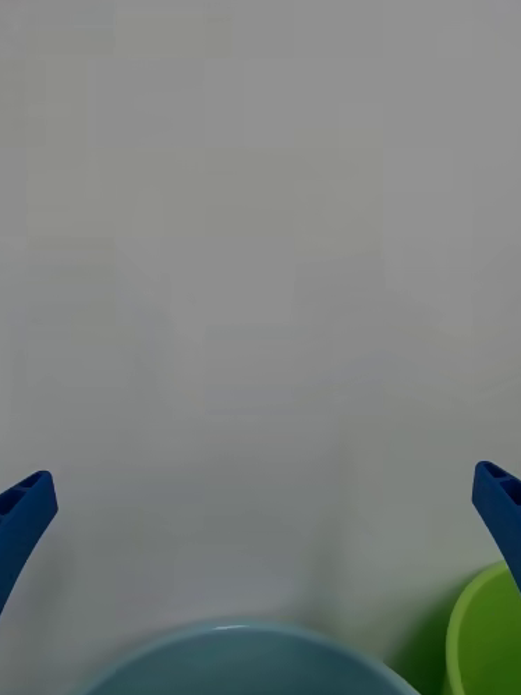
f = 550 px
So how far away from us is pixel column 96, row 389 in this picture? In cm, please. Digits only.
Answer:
19.1
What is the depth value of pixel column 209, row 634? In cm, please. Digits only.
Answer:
23.4
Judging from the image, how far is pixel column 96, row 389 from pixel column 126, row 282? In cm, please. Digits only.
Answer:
4.0
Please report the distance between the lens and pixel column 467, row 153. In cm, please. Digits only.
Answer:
19.8
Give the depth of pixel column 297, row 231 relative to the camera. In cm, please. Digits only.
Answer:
18.9
